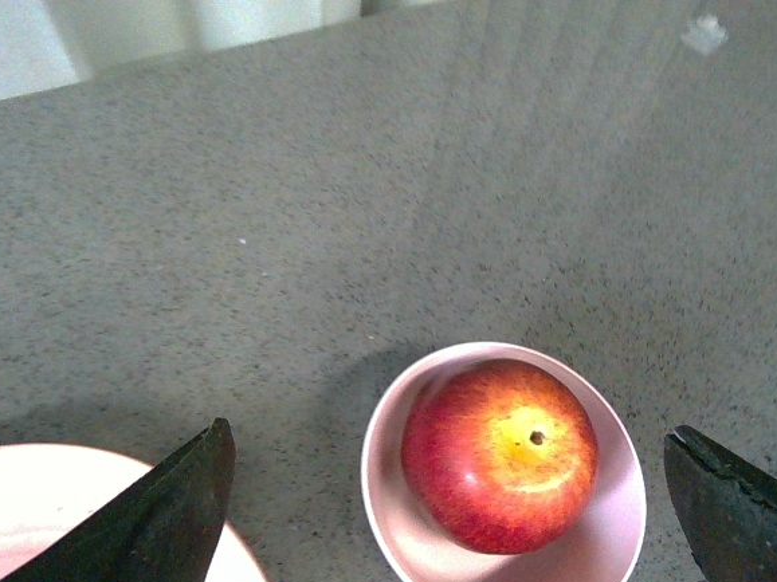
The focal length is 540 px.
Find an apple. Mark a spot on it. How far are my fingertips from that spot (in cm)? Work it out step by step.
Where the fingertips would meet: at (441, 442), depth ≈ 10.2 cm
Apple: at (498, 441), depth ≈ 19.5 cm
Ahead = object depth − fingertip depth = 19.5 − 10.2 = 9.3 cm
Right of the fingertips ≈ 2.9 cm
Down from the fingertips ≈ 1.9 cm
Total distance = √(ahead² + right² + down²) = √(9.3² + 2.9² + 1.9²) = 9.9 cm
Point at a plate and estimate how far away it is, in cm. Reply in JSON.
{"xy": [30, 492], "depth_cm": 21.7}
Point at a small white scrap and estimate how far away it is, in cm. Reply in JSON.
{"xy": [705, 36], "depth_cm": 51.3}
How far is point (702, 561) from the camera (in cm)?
9.0
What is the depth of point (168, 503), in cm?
7.7
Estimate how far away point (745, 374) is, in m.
0.31
